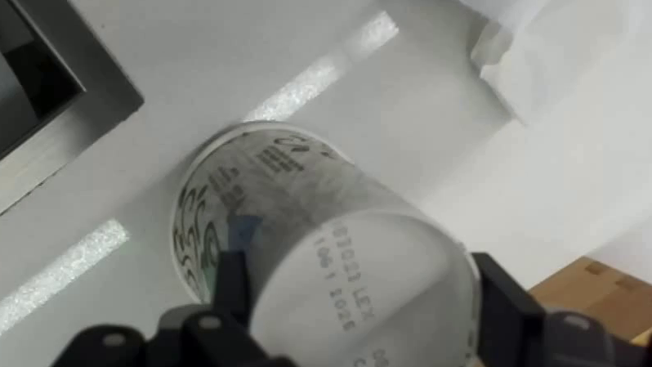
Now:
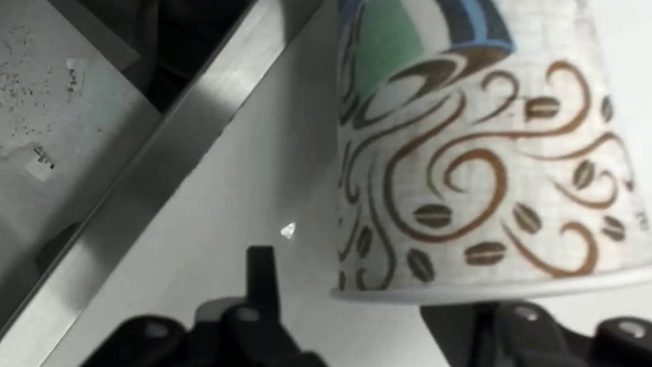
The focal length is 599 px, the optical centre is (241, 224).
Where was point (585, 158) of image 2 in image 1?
moved
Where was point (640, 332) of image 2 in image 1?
on the gripper
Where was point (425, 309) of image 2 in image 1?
moved
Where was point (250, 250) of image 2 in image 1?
moved
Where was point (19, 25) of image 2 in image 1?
out of view
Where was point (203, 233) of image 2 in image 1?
out of view
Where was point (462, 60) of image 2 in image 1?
moved
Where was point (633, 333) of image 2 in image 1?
on the gripper
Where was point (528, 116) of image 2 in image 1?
moved
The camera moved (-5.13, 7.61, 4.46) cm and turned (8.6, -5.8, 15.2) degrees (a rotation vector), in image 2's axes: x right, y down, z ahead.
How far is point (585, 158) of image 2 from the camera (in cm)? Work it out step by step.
Match in image 1: it moved, so can't triangulate
Depth by eye: about 12.3 cm
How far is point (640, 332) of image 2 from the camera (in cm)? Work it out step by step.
Match in image 1: it moves with the camera, so can't triangulate
Depth by eye: about 11.7 cm
